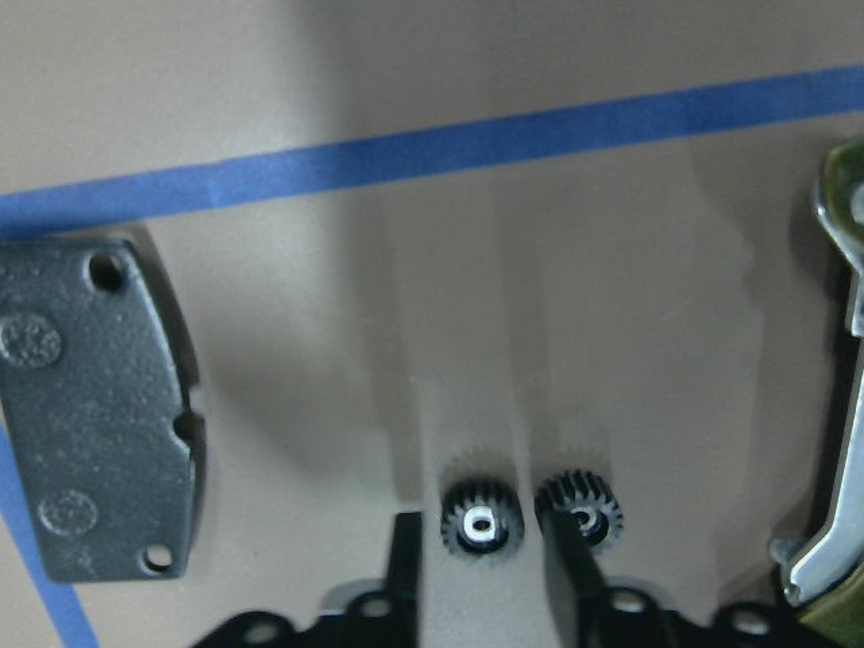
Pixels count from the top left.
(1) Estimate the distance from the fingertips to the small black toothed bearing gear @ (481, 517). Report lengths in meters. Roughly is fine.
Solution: 0.01 meters
